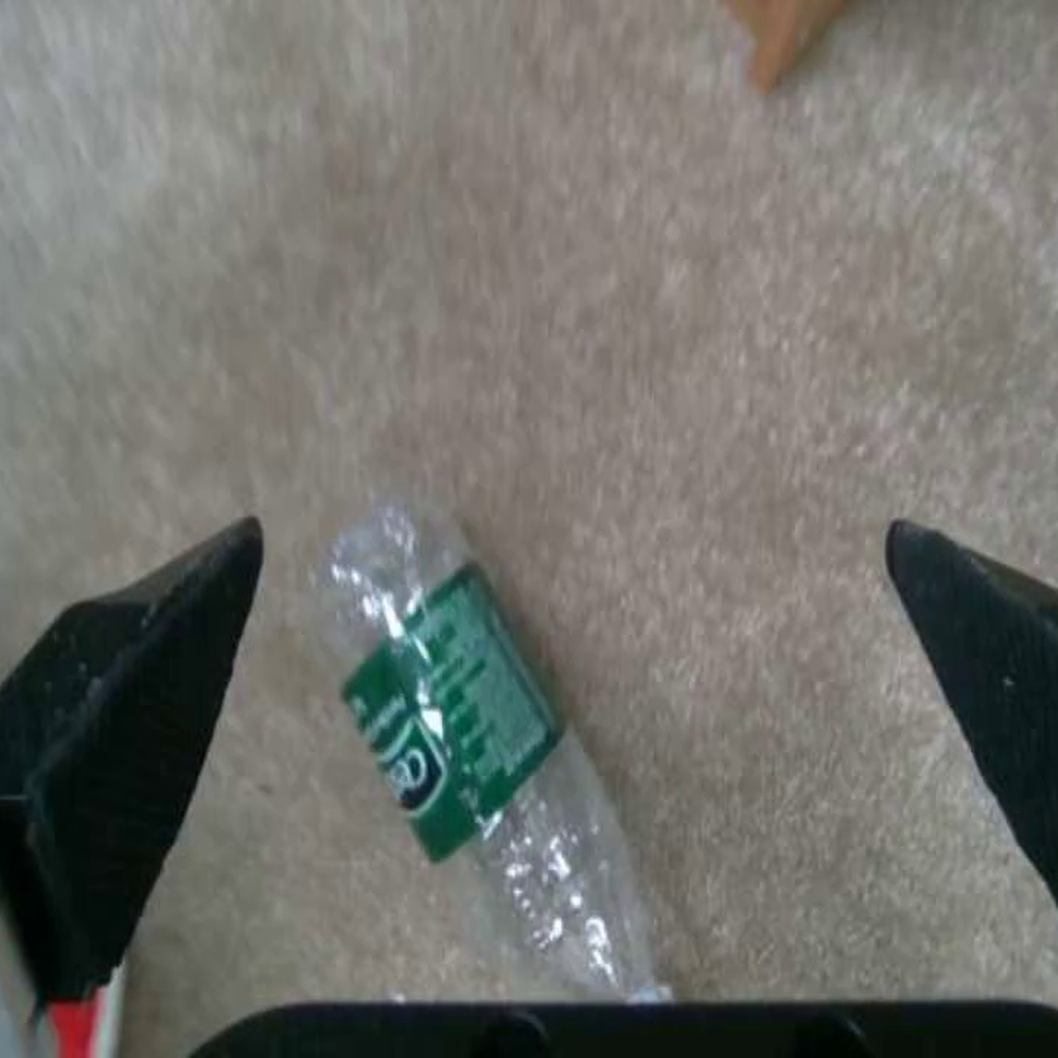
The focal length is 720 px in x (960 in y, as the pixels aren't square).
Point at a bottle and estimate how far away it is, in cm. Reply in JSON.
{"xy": [500, 791], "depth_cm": 29.2}
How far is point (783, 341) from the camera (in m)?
0.355
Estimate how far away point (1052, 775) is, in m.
0.087
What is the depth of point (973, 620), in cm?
10.0
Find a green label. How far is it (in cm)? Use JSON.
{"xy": [456, 722], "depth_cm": 29.2}
